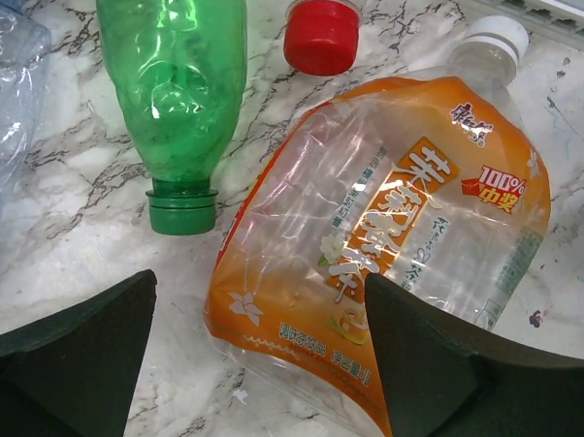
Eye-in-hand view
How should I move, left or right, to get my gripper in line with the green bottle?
left
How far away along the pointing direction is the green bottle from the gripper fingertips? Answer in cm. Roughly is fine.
6 cm
